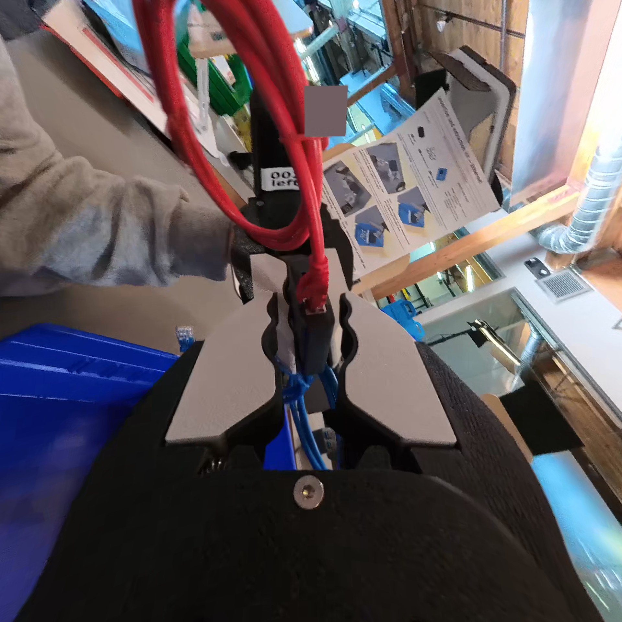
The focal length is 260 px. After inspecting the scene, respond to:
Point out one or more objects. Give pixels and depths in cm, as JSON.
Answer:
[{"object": "grey table", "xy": [84, 118], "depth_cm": 41.4}, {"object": "blue bin", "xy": [67, 387], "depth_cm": 23.3}, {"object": "coupler", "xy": [313, 339], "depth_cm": 14.6}, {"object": "loose blue plug", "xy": [184, 336], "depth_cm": 26.0}, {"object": "printed poster board", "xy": [404, 188], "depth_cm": 63.1}, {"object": "red plug", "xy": [314, 289], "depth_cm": 13.1}]

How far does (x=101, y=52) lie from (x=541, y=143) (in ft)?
10.135

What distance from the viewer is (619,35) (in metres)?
1.612

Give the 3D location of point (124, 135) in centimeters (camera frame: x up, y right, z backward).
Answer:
(32.2, -34.3, -47.9)

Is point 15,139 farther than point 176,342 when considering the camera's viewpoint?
No

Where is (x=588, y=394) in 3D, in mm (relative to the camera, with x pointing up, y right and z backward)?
(-941, 3132, -2945)

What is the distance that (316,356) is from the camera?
15.7cm

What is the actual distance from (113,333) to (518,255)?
476.1cm

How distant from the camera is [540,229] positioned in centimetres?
293.1

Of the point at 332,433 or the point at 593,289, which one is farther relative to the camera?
the point at 593,289

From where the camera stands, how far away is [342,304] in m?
0.118

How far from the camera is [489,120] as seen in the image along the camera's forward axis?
0.549m

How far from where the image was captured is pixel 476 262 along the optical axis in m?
4.305

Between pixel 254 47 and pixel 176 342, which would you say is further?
pixel 176 342

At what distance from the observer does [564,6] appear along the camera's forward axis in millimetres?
1556

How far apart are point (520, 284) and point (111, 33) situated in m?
4.481

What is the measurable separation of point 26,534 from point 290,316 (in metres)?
0.256

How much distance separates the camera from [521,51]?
3.022 meters
